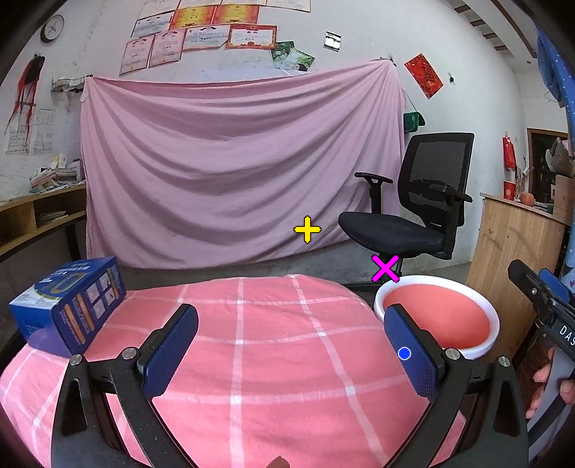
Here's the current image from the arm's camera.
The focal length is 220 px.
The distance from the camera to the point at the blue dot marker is 8 centimeters.
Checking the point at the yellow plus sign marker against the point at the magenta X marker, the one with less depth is the point at the yellow plus sign marker.
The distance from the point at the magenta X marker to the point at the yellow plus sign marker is 69 centimeters.
